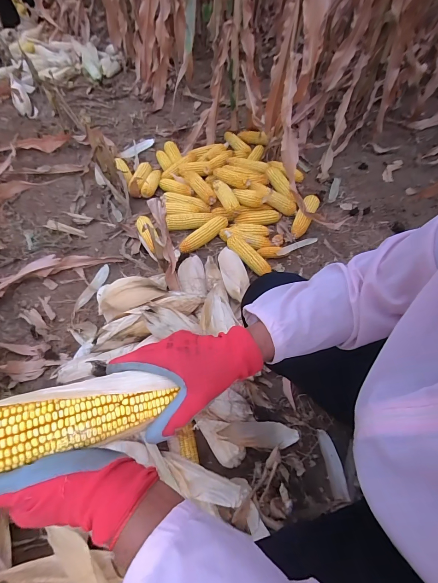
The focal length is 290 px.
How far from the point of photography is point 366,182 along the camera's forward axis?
130.1 cm

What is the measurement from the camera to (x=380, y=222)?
115.1 cm

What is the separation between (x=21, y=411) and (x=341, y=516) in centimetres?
41.5

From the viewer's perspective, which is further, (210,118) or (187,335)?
(210,118)

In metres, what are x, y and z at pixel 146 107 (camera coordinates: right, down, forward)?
(-0.444, -1.129, 1.764)

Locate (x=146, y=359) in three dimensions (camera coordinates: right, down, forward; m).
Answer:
(-0.074, 0.071, 0.298)

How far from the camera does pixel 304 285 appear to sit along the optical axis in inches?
16.04

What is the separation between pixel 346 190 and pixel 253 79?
64.6 cm

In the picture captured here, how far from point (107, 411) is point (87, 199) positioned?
1.16 metres

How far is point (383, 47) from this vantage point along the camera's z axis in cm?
130.2

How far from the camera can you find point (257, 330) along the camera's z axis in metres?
0.34

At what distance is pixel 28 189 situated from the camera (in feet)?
4.01

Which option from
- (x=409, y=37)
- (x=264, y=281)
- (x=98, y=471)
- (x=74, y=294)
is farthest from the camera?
(x=409, y=37)

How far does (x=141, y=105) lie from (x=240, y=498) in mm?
2054

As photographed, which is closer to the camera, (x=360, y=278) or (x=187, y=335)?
(x=187, y=335)

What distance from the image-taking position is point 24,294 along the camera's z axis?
35.56 inches

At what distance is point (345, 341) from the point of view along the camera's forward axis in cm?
38.9

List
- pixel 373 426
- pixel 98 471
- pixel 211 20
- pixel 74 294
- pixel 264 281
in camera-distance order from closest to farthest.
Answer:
pixel 98 471
pixel 373 426
pixel 264 281
pixel 74 294
pixel 211 20

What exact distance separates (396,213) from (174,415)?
124.2cm

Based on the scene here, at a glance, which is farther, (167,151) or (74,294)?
(167,151)

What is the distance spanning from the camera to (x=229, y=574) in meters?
0.21

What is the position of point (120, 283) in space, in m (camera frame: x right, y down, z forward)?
(-0.254, -0.020, 0.745)

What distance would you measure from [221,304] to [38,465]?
22.46 inches
